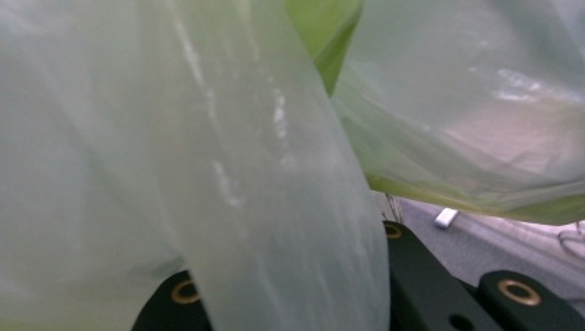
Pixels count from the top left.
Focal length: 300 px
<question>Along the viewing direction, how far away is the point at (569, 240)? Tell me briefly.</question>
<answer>Looks like 1.64 meters.</answer>
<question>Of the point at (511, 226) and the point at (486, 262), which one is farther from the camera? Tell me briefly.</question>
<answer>It would be the point at (511, 226).</answer>
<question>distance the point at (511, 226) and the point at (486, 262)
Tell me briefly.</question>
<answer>Looks like 0.42 meters.</answer>
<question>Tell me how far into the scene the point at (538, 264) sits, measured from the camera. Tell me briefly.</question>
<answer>That's 1.46 meters.</answer>
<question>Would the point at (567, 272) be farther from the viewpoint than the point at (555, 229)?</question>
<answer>no</answer>
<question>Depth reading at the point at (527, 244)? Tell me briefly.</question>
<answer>Somewhere near 1.58 meters.</answer>
